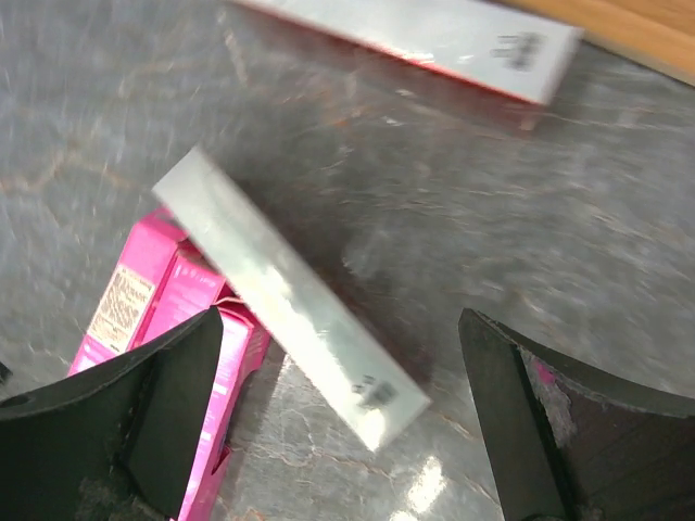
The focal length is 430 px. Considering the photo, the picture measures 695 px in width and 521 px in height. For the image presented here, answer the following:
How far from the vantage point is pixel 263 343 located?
0.275 m

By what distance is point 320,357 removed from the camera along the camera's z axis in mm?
220

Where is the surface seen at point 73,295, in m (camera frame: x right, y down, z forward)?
(-0.216, 0.027, 0.333)

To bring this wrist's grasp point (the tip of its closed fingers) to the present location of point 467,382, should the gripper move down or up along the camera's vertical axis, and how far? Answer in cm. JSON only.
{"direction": "down", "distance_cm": 5.3}

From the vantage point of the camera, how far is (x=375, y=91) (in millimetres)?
284

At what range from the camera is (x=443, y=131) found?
0.271 metres

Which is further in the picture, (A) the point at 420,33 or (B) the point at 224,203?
(B) the point at 224,203

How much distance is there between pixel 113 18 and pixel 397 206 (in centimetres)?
28.7

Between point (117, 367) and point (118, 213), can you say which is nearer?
point (117, 367)

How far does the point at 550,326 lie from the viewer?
0.247 meters

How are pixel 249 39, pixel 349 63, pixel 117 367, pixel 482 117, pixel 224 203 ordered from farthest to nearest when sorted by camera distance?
1. pixel 249 39
2. pixel 349 63
3. pixel 482 117
4. pixel 224 203
5. pixel 117 367

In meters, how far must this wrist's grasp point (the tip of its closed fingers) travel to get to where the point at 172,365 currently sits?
0.060

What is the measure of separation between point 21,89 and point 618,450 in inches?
18.70

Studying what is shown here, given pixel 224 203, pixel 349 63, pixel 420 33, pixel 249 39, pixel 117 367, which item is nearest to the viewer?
pixel 117 367

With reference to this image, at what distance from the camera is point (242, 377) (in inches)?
10.40

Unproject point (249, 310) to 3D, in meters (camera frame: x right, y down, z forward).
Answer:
(-0.059, 0.030, 0.260)

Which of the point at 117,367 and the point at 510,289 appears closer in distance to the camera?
the point at 117,367

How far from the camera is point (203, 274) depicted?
269mm

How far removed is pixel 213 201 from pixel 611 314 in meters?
0.237

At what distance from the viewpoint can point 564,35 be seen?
0.661 ft

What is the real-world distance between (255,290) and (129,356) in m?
0.134

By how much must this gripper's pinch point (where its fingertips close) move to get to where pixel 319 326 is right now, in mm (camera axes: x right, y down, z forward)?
(-12, 13, 74)

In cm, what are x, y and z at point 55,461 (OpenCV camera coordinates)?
(-4.4, 3.1, 6.4)

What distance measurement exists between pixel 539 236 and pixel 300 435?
0.646 feet

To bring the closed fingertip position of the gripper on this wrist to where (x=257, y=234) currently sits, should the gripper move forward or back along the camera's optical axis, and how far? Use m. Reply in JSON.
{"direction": "forward", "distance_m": 0.089}

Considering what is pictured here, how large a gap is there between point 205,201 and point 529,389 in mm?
204

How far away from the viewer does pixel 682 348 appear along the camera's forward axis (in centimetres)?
23.0
